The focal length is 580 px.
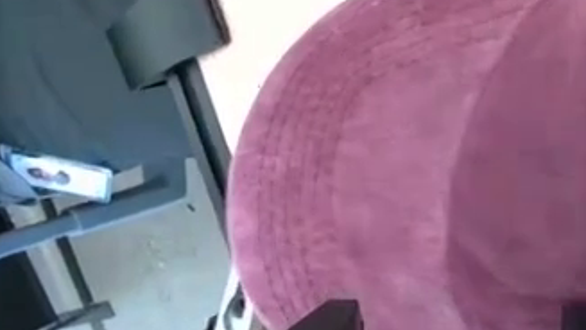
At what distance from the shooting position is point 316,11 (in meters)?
0.192

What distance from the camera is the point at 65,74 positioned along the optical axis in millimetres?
680

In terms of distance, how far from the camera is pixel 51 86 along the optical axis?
0.697 metres

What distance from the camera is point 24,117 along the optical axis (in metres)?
0.738

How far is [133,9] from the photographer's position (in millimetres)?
235

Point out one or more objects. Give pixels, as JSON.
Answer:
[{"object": "crown", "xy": [477, 300]}]

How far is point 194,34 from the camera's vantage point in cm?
22.0

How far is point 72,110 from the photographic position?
695mm

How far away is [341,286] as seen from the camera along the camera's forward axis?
12.6 cm
